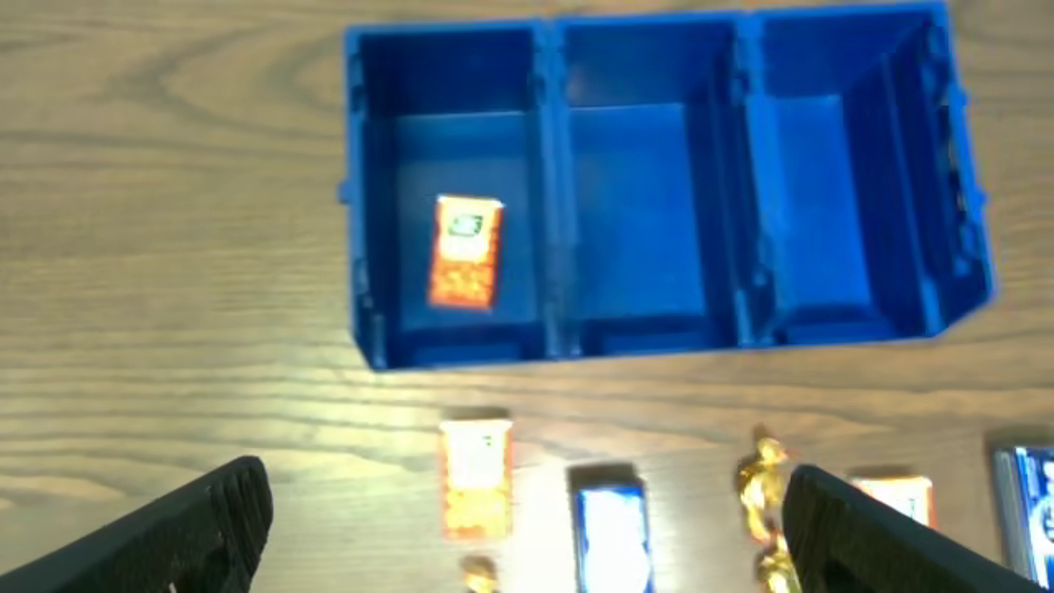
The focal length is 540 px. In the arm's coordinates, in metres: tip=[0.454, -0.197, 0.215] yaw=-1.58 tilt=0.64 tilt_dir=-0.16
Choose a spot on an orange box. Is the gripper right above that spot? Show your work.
Orange box: pixel (463, 279)
Where the gripper would land: (498, 420)
Offset right in the image ≈ -0.023 m
Offset up in the image ≈ 0.078 m
Image right, in the arm's axes = (cos(yaw), sin(yaw)) = (cos(-1.58), sin(-1.58)) = (-0.009, -1.000)
Image up, in the arm's axes = (-sin(yaw), cos(yaw)) = (1.000, -0.009)
Move = offset right · image right + offset up · image up = -0.023 · (-0.009, -1.000) + 0.078 · (1.000, -0.009) = (0.078, 0.022) m
Goal = tip + move = (0.454, -0.197) + (0.078, 0.022) = (0.532, -0.175) m
Length of the move = √(0.078² + 0.022²) = 0.081 m
Lined up (within 0.02 m)? 0.081 ≥ 0.02, so no
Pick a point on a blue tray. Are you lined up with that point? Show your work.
Blue tray: pixel (718, 154)
Where the gripper would land: (498, 420)
Offset right in the image ≈ 0.115 m
Offset up in the image ≈ 0.146 m
Image right, in the arm's axes = (cos(yaw), sin(yaw)) = (cos(-1.58), sin(-1.58)) = (-0.009, -1.000)
Image up, in the arm's axes = (-sin(yaw), cos(yaw)) = (1.000, -0.009)
Move = offset right · image right + offset up · image up = 0.115 · (-0.009, -1.000) + 0.146 · (1.000, -0.009) = (0.145, -0.116) m
Goal = tip + move = (0.454, -0.197) + (0.145, -0.116) = (0.599, -0.313) m
Length of the move = √(0.145² + (-0.116)²) = 0.186 m
Lined up (within 0.02 m)? 0.186 ≥ 0.02, so no
